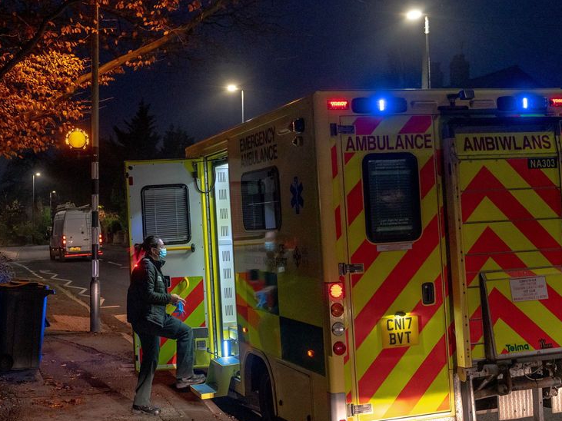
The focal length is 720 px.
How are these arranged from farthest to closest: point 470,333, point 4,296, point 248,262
1. point 4,296
2. point 248,262
3. point 470,333

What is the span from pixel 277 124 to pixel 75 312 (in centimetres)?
1202

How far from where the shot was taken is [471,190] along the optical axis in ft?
18.6

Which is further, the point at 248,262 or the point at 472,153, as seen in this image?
the point at 248,262

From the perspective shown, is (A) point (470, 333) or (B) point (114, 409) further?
(B) point (114, 409)

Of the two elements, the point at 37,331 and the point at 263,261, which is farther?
the point at 37,331

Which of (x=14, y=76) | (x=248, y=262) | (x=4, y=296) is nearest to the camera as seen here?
(x=248, y=262)

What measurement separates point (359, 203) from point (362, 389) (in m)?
1.40

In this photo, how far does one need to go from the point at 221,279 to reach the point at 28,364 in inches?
107

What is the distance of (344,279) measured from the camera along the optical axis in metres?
5.44

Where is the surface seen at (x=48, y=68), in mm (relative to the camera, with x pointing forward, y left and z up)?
(14815, 4912, 3003)

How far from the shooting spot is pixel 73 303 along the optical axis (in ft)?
60.4

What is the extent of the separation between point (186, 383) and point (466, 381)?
3.56 m

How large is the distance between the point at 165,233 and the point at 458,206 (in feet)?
14.0

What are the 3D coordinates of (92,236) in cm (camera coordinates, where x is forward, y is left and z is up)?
(1356, 362, -50)

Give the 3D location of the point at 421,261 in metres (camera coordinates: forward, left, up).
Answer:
(5.67, -1.09, -0.40)

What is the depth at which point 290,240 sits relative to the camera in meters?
5.92

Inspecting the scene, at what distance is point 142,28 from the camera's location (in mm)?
15029

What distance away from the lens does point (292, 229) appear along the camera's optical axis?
5.86m

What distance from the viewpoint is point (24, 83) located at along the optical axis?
14476 mm

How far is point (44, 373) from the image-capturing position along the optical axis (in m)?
9.11

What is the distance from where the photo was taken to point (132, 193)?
8808 millimetres

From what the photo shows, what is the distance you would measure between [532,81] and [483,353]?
43.0 metres
